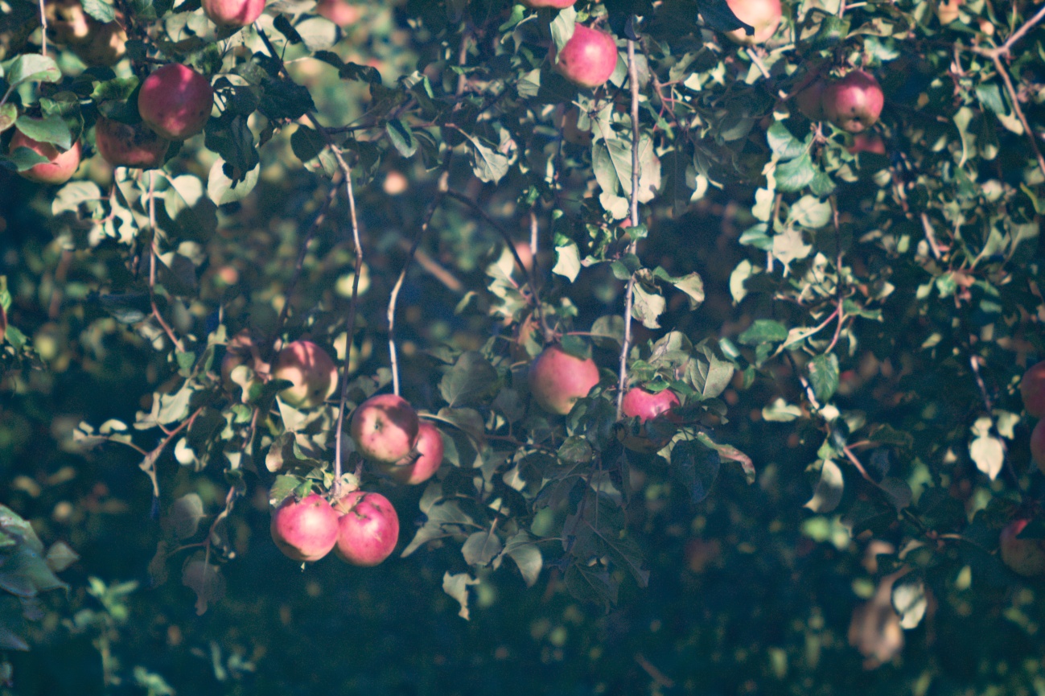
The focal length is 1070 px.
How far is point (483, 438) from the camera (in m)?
1.119
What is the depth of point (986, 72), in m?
1.109
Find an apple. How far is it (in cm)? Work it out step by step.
Pixel: (366, 529)
Opposite edges: (364, 566), (367, 492)
Apparent size = √((367 - 364)² + (566 - 492)²) = 74 px
Actual size ≈ 7.0 cm
Depth = focal length × actual size / apparent size = 1070 × 7.0 / 74 = 101.2 cm
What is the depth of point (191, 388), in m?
1.099
